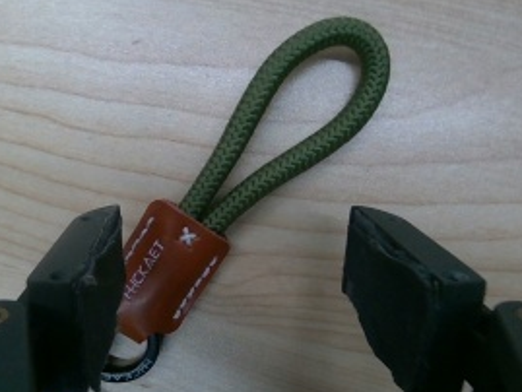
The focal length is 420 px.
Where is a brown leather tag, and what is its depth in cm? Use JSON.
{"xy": [173, 266], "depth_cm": 11.2}
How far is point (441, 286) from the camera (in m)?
0.063
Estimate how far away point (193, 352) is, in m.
0.126
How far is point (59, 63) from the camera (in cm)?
12.5
